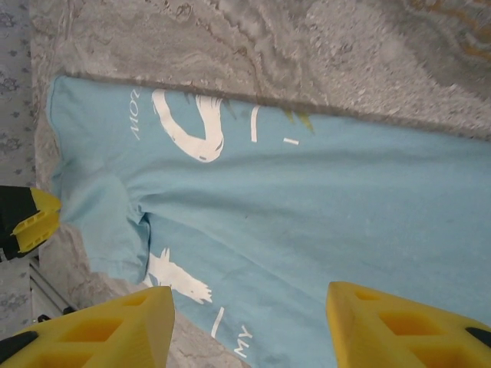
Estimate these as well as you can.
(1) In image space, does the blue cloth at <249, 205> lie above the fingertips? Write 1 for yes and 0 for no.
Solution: 1.
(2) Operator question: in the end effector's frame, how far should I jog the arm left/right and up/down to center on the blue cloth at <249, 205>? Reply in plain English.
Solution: The alignment correction needed for the blue cloth at <249, 205> in the gripper's frame is 0.1 inches right and 1.9 inches down.
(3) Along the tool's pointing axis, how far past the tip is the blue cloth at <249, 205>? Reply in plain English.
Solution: The gripper's remaining advance to be level with the blue cloth at <249, 205> is 5.8 inches.
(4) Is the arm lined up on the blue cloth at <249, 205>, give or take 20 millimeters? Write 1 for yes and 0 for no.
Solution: 0
